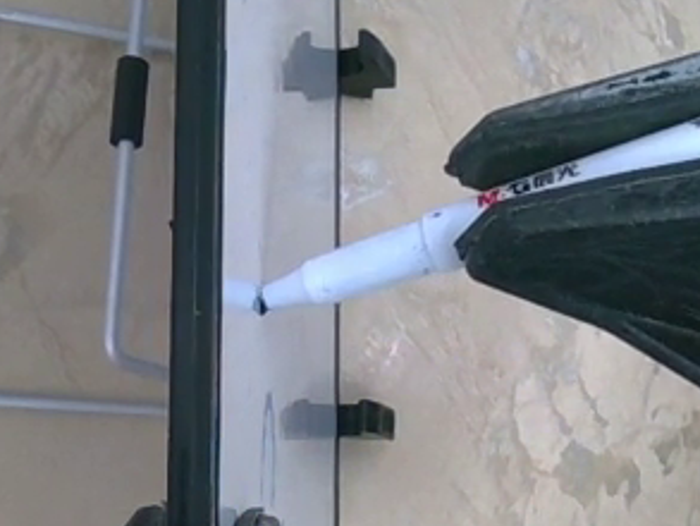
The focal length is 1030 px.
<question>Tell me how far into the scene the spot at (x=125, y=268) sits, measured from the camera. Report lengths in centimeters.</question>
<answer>Approximately 39.7 cm.</answer>
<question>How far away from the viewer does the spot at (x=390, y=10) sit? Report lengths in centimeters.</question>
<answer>Approximately 48.2 cm.</answer>
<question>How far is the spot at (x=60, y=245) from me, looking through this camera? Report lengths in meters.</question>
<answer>Approximately 0.391 m.</answer>
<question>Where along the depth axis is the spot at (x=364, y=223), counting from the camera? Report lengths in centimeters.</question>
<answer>Approximately 45.4 cm.</answer>
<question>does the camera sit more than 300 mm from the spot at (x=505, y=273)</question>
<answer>No.</answer>
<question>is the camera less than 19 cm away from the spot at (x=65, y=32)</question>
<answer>No.</answer>
